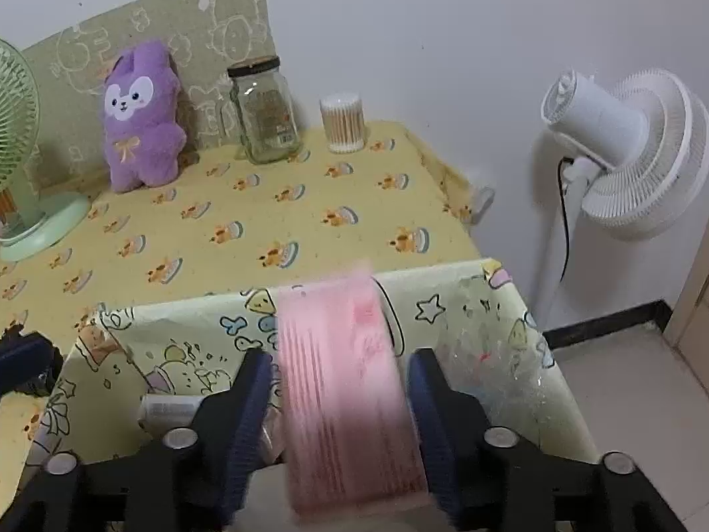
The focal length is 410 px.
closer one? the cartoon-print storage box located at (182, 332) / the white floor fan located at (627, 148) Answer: the cartoon-print storage box
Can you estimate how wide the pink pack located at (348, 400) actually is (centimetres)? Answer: 3.6 cm
